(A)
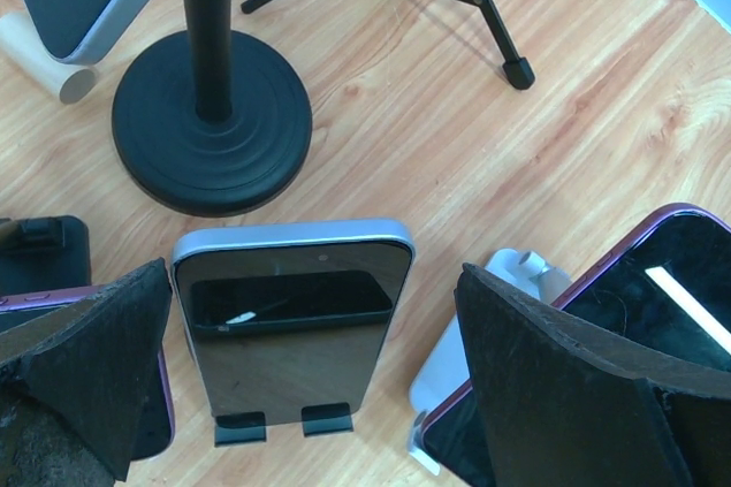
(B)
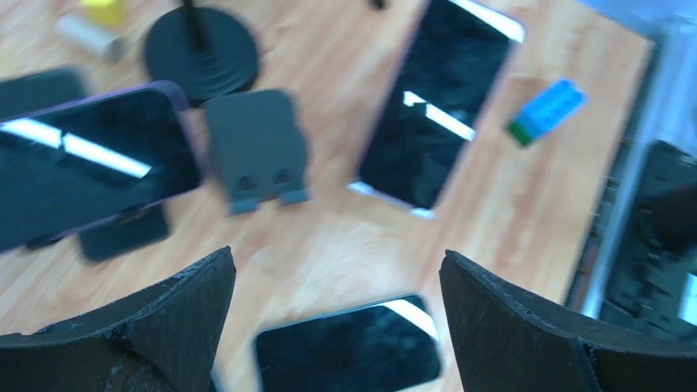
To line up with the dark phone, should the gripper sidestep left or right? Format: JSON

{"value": "left"}

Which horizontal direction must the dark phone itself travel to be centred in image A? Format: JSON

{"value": "left"}

